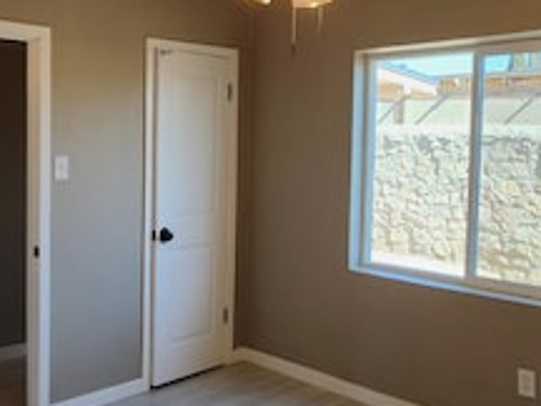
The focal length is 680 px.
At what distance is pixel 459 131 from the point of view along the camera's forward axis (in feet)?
11.7

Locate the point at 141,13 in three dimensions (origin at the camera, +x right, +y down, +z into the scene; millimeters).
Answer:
(-735, -1063, 3720)

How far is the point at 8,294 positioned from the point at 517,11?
3.50 metres

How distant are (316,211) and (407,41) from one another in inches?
43.7

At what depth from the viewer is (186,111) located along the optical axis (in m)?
4.01

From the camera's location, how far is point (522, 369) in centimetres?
330

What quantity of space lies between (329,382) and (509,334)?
117cm

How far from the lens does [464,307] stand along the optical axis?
348cm

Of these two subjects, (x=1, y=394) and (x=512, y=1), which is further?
(x=1, y=394)

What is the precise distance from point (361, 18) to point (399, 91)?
1.48ft

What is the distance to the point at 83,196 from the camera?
11.7 feet

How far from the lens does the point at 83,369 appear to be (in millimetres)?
3633

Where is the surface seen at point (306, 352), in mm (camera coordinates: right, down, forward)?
(203, 907, 4207)

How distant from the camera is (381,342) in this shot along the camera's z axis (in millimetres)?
3824

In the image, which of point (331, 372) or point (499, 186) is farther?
point (331, 372)

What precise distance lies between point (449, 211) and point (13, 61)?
9.45 feet

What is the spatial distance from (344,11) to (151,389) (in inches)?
96.2

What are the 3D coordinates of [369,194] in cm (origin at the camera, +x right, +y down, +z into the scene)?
(55, -5, 394)

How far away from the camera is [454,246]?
3.62 meters

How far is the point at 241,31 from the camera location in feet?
14.0
